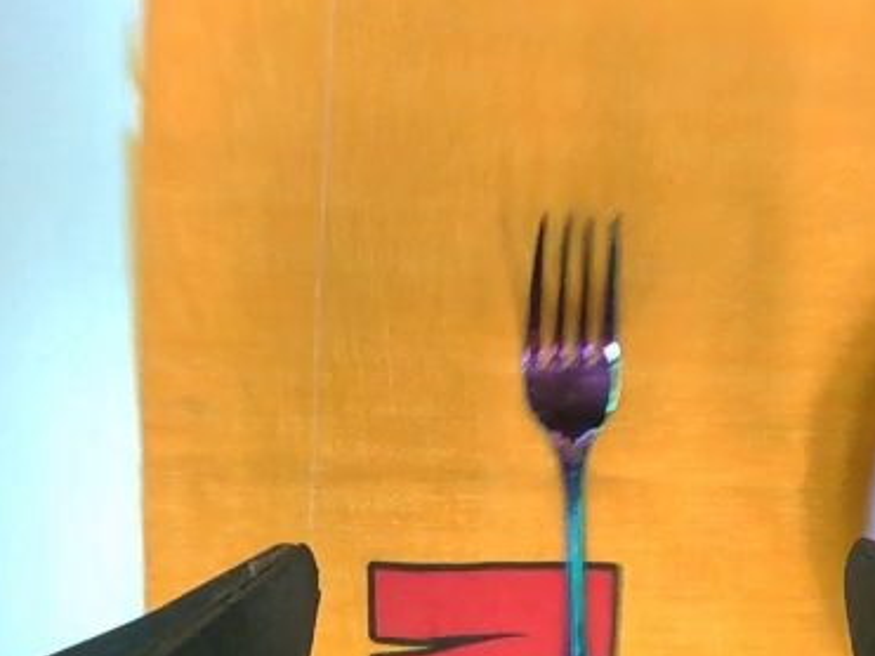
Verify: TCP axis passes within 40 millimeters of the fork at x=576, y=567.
no
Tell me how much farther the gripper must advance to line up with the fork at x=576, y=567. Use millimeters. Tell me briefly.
68 millimeters more.
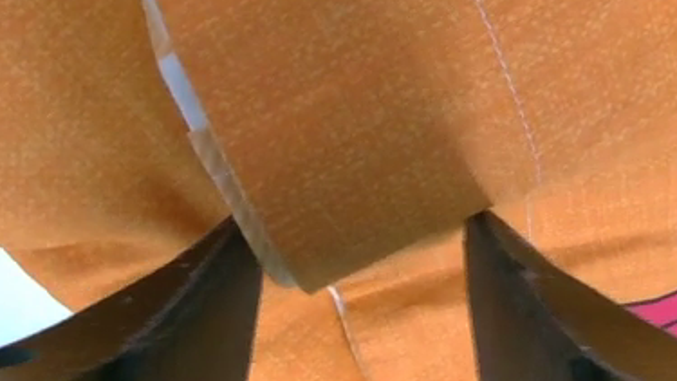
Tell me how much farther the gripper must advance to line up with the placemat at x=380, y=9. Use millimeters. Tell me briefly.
10 millimeters more.
